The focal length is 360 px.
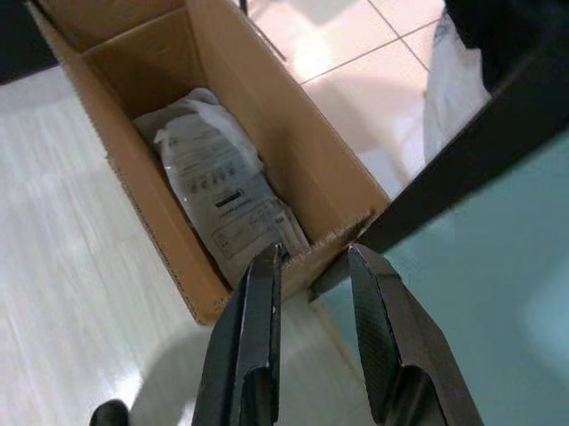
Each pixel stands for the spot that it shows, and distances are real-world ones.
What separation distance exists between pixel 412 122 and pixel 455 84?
1.063 ft

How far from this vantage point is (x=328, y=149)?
39.4cm

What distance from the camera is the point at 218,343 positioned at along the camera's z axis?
73 millimetres

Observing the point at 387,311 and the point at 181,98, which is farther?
the point at 181,98

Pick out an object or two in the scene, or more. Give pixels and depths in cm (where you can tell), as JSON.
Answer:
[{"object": "cardboard box", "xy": [294, 169]}, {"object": "white plastic packet", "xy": [224, 200], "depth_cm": 64.2}]

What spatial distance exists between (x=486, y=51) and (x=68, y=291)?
2.581 feet

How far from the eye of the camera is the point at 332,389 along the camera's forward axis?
664 mm

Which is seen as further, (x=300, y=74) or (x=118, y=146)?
(x=300, y=74)

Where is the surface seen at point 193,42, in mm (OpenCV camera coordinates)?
(-148, -271, 583)

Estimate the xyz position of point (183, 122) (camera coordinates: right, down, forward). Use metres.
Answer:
(-0.171, -0.146, 0.611)

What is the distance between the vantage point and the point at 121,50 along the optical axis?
52.5 cm

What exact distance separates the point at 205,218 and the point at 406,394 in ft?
1.885

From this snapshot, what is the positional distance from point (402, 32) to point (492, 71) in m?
0.600

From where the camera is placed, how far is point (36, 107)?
0.839 m

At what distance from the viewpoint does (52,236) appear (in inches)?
28.88

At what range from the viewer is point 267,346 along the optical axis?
0.070 m

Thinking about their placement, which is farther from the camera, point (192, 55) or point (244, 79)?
point (192, 55)

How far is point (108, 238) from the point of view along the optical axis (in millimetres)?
734
